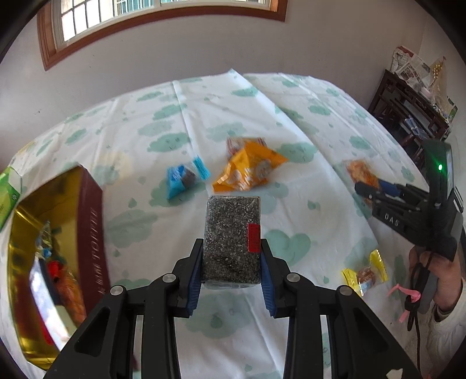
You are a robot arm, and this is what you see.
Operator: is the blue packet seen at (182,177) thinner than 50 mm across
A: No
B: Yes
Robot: B
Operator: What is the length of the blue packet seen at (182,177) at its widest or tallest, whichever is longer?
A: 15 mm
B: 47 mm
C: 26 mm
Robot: B
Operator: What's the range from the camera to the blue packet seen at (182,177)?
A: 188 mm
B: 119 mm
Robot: A
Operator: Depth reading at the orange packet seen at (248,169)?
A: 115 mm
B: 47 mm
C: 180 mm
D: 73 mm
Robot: C
